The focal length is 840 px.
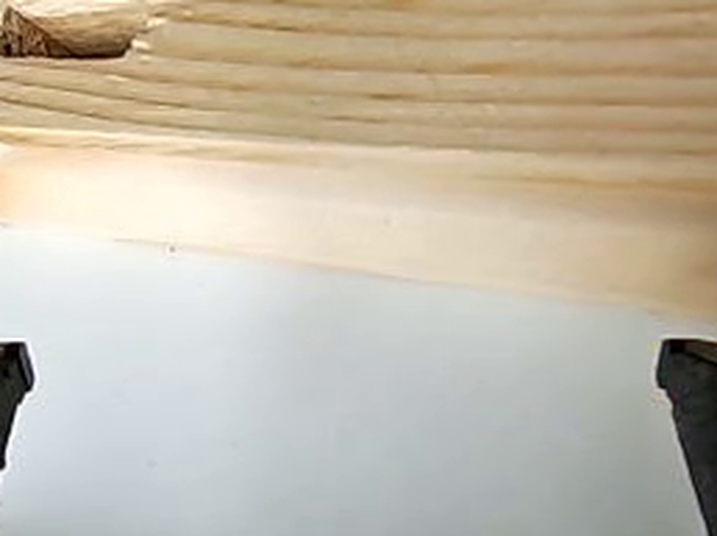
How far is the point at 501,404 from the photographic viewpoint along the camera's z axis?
0.399 feet

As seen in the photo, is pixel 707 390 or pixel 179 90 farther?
pixel 179 90

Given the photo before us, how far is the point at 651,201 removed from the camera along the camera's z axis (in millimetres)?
107

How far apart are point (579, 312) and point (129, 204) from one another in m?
0.08

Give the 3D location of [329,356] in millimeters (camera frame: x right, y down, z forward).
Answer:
(-5, 14, 134)

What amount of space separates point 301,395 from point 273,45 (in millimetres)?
57

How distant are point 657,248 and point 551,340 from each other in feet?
0.07

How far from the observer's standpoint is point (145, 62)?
0.15m

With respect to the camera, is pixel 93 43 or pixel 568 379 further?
pixel 93 43

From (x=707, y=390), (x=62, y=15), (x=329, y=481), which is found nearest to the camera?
(x=707, y=390)

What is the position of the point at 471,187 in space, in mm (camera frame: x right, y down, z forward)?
(15, -11, 117)

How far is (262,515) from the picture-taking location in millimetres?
119

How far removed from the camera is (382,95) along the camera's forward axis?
125 millimetres

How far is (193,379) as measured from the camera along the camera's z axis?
139 millimetres

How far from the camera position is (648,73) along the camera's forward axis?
113 millimetres

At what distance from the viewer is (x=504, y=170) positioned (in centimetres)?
11.2

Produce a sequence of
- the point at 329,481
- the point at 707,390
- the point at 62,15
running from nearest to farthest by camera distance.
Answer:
1. the point at 707,390
2. the point at 329,481
3. the point at 62,15

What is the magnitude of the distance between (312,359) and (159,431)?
27 millimetres

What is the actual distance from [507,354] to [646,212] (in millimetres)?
30

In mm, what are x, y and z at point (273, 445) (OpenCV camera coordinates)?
(-13, 27, 126)

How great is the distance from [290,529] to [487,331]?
0.138 feet

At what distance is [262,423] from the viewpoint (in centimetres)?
12.9
